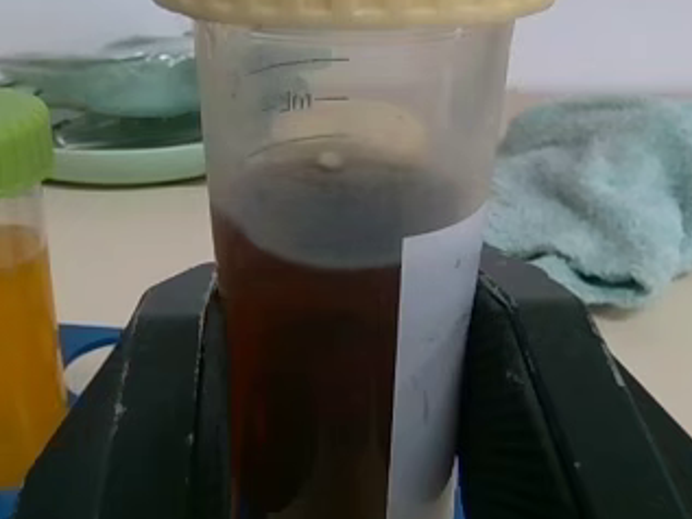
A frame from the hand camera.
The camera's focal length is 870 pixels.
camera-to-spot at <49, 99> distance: 45 centimeters
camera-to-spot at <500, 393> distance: 8 centimeters
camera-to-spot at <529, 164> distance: 42 centimeters
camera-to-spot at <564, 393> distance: 7 centimeters
